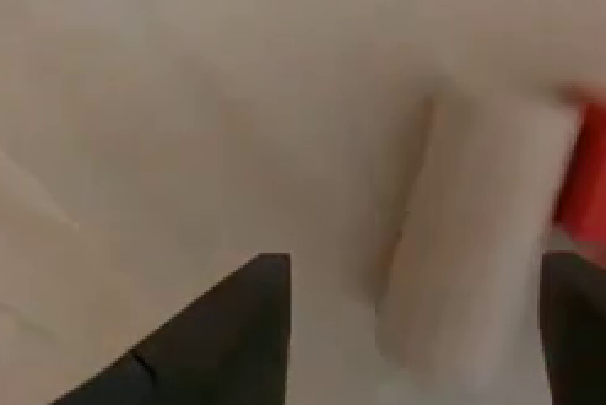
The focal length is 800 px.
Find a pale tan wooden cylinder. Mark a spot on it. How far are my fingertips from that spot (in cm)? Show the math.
Where the fingertips would meet: at (415, 284), depth ~ 10.9 cm
Pale tan wooden cylinder: at (501, 131), depth ~ 15.5 cm
Ahead = object depth - fingertip depth = 15.5 - 10.9 = 4.6 cm
Right of the fingertips ~ 2.1 cm
Down from the fingertips ~ -2.2 cm
Total distance = sqrt(ahead**2 + right**2 + down**2) = sqrt(4.6**2 + 2.1**2 + (-2.2)**2) = 5.5 cm
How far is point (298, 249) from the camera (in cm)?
18.7
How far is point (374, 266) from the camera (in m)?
0.19
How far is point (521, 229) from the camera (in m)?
0.16
